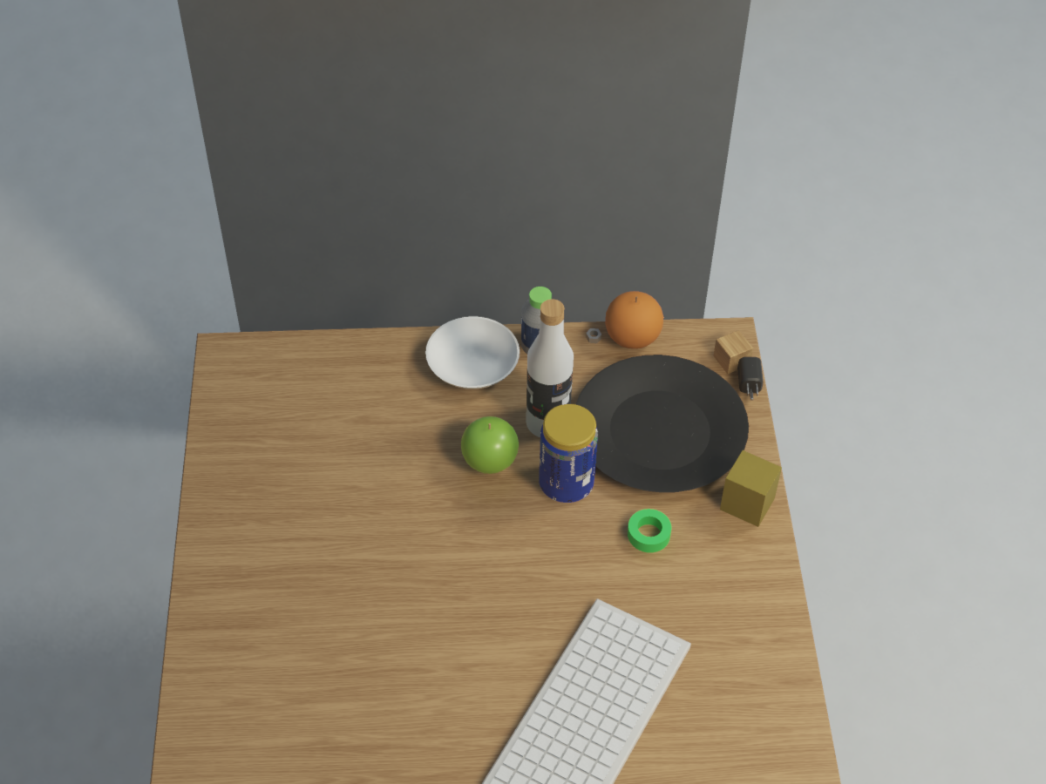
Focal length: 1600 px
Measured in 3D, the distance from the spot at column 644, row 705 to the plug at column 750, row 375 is 0.52 m.
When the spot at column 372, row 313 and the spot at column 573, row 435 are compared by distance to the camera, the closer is the spot at column 573, row 435.
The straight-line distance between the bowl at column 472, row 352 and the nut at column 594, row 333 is 0.18 m.
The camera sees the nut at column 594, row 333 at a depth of 2.29 m.
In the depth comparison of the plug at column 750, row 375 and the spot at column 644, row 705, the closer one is the spot at column 644, row 705.
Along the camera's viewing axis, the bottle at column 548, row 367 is 2.06 m out.
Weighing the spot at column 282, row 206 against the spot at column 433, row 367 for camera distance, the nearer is the spot at column 433, row 367.
